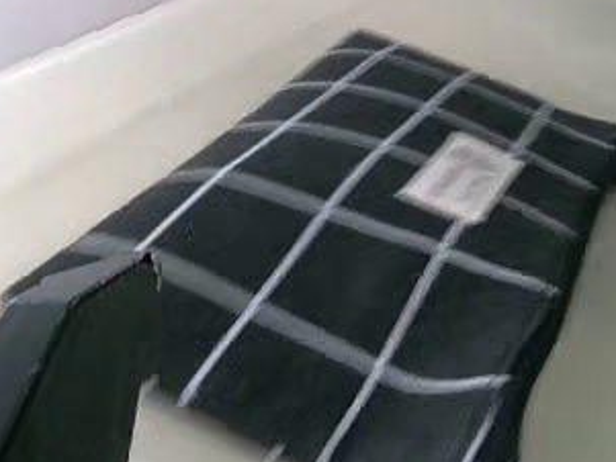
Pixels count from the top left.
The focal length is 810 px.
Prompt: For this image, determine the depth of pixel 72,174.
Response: About 0.27 m.

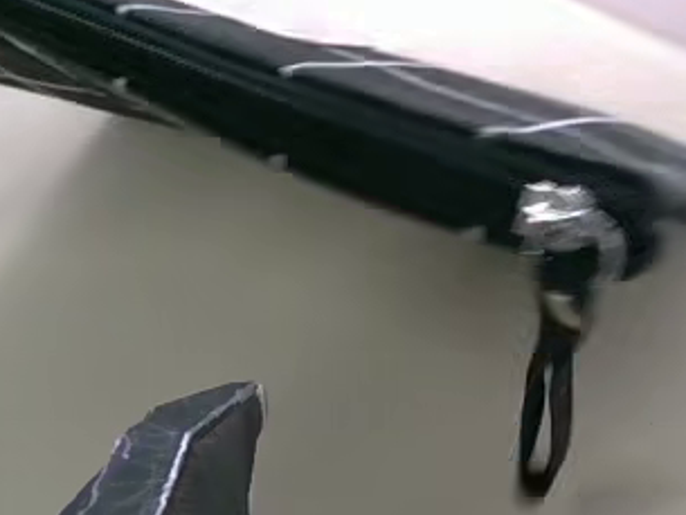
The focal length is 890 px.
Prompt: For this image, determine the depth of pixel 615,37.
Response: About 0.27 m.

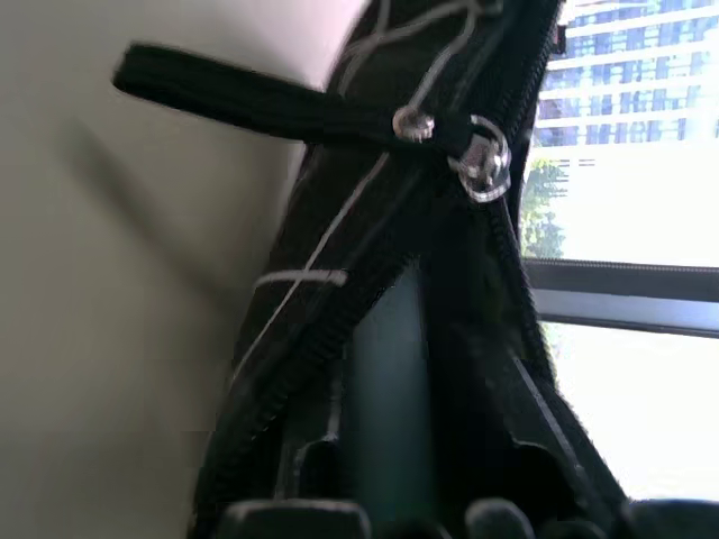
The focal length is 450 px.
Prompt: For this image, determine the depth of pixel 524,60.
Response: About 0.08 m.

